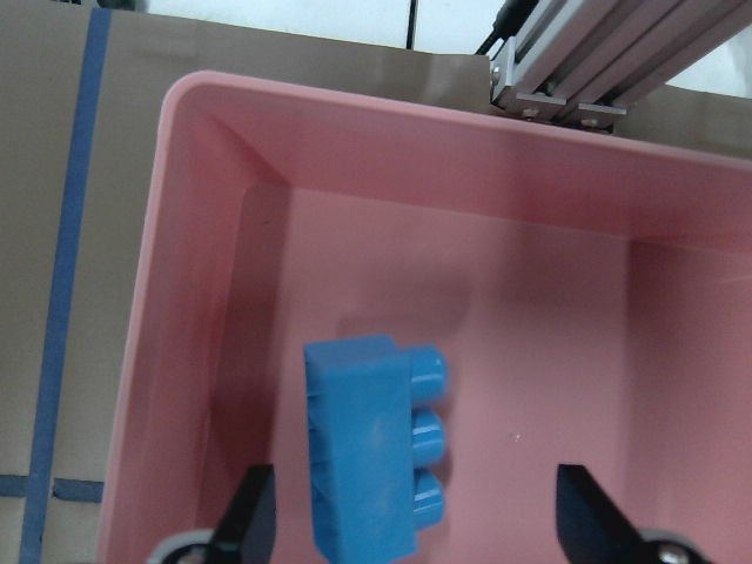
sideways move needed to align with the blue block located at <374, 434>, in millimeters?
left: 15 mm

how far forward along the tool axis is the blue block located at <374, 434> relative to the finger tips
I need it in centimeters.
6.8 cm

